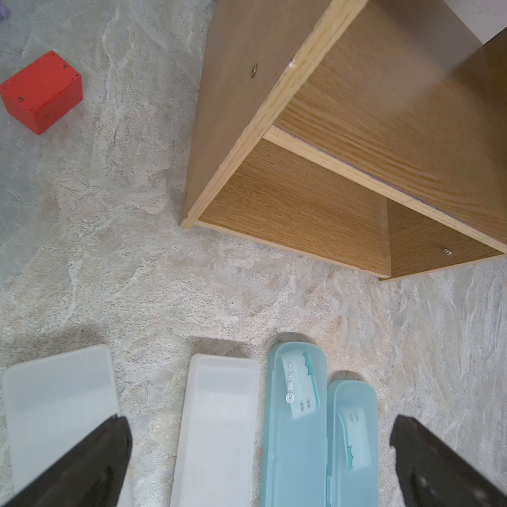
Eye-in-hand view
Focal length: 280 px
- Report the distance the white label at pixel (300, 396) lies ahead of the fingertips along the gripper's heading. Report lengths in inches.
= 6.1
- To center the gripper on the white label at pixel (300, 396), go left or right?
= right
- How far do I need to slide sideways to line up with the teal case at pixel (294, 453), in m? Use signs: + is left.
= -0.033
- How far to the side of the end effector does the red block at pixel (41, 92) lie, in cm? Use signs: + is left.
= +18.1
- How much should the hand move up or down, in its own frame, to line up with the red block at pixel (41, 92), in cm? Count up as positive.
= +10.2
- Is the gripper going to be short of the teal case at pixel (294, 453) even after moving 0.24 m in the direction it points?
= No
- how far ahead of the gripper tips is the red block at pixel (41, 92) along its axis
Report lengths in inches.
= 8.1
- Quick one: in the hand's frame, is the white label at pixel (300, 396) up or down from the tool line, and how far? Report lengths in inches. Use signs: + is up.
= -6.8
